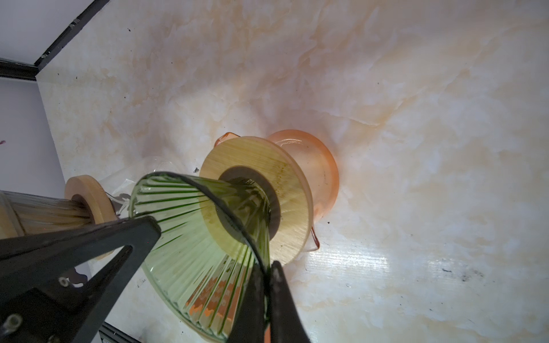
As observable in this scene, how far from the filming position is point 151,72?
31.4cm

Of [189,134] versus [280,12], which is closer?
[280,12]

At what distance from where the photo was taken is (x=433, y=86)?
0.533ft

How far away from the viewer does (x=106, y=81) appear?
1.234 ft

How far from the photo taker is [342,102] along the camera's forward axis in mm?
195

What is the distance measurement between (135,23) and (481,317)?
0.550m

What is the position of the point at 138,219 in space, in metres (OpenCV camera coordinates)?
(-0.077, 0.032, 0.117)

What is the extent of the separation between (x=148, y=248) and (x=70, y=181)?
20.2cm

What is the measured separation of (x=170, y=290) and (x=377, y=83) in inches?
9.06

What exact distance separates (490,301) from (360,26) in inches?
10.16

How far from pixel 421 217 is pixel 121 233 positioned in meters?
0.241

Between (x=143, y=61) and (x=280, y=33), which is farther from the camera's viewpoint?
(x=143, y=61)

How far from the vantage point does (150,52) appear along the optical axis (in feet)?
1.010

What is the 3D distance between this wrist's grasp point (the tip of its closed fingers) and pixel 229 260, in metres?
0.062

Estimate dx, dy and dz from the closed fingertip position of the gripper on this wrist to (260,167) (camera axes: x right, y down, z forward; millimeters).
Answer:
(-3, -47, 40)

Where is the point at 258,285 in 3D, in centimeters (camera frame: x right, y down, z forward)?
(-0.3, 4.6, 7.6)

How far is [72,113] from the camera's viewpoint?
46.4 centimetres

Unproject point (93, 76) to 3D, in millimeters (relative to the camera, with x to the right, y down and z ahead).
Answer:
(-356, -166, 394)

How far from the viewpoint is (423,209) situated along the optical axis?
0.180 metres

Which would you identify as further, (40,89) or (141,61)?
(40,89)

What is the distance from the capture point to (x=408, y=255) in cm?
19.2

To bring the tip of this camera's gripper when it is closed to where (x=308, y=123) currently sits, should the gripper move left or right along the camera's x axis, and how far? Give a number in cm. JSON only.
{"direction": "right", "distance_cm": 4.9}

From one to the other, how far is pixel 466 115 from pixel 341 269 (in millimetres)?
185

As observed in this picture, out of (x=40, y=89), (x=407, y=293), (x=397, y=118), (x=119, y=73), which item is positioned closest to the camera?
(x=397, y=118)

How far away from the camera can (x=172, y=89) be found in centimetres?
30.0

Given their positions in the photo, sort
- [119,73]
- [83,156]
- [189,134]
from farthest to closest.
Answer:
1. [83,156]
2. [119,73]
3. [189,134]

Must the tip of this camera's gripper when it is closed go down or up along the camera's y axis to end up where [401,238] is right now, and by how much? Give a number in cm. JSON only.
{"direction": "down", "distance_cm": 2.1}
